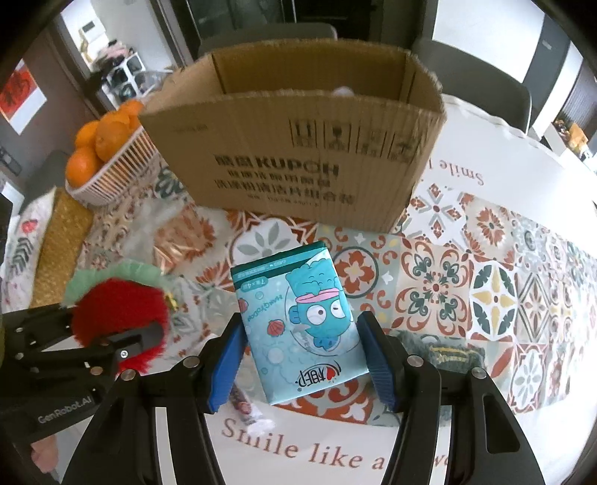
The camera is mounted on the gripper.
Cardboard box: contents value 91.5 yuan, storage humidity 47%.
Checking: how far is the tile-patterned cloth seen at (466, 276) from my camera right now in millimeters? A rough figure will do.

211 mm

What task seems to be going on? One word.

Packing

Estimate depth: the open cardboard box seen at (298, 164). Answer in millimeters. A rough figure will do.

160 mm

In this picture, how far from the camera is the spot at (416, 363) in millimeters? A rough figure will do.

71 mm

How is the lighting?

Bright, with a washed-out right side

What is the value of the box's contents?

91.5 yuan

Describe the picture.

A black gripper with blue pads holds a light-blue cartoon-printed pack over a table with a tile-patterned cloth, near a cardboard box and a basket of oranges.

